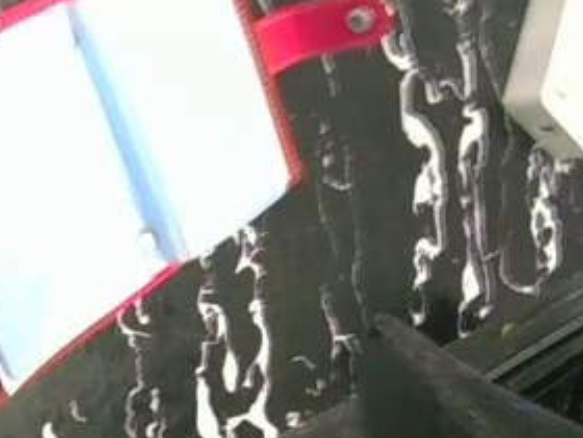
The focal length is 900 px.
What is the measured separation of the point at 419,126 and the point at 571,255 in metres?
0.166

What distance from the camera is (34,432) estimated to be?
279 mm

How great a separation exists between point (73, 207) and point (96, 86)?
4.0 cm

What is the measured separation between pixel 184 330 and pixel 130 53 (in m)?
0.101

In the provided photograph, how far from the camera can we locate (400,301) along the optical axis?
1.376 feet

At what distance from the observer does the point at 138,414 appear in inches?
12.21

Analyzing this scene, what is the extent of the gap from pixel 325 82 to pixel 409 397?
266 mm

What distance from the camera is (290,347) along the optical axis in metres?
0.366

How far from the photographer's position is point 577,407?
0.520 metres

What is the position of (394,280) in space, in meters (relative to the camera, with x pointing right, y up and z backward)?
(0.045, -0.028, -0.415)

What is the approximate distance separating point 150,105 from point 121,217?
0.039 metres

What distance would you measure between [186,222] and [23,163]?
0.069m

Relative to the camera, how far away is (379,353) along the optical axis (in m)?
0.141

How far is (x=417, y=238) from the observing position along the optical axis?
0.427m

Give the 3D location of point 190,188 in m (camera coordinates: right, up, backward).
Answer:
(-0.036, 0.010, -0.313)

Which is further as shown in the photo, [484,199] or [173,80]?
[484,199]

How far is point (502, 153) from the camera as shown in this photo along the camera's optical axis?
18.78 inches

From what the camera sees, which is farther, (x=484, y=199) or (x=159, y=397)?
(x=484, y=199)

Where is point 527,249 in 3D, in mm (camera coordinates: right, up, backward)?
(125, -16, -500)

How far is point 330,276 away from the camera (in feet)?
1.253
